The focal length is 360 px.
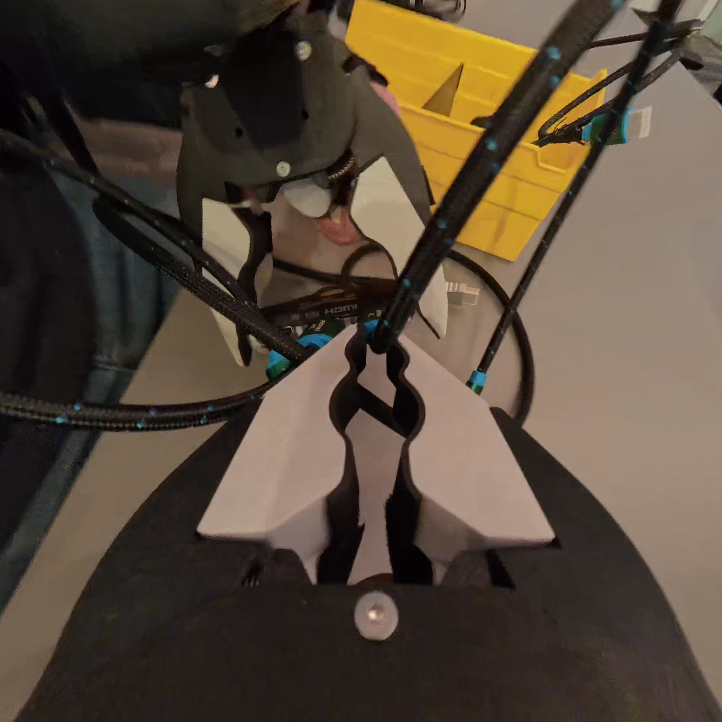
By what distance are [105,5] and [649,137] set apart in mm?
715

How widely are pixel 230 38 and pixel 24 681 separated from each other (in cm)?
25.4

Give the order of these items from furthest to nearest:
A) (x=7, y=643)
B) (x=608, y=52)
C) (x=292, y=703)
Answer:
(x=608, y=52), (x=7, y=643), (x=292, y=703)

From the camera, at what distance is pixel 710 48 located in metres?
3.269

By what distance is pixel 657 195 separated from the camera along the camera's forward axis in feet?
1.428

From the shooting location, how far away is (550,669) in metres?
0.043

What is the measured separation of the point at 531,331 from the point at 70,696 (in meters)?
0.314

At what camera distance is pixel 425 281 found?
96 millimetres

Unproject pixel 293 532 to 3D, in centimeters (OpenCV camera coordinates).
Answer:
(-1.2, 3.1, 6.5)

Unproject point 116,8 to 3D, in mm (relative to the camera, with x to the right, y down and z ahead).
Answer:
(-52, -76, 82)

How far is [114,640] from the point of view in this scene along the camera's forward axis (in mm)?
51

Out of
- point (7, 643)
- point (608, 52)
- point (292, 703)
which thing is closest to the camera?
point (292, 703)

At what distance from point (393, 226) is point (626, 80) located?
0.324ft

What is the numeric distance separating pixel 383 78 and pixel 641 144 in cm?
53.5

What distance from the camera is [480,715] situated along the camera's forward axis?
40mm

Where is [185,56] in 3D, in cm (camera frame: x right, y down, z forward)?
(-4.1, -7.2, 8.9)

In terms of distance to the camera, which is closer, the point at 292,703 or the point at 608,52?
the point at 292,703

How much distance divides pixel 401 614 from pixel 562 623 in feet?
0.072

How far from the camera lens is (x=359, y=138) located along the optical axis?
0.159 meters

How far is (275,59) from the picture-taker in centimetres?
14.8

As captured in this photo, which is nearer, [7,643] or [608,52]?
[7,643]

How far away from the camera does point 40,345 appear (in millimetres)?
248
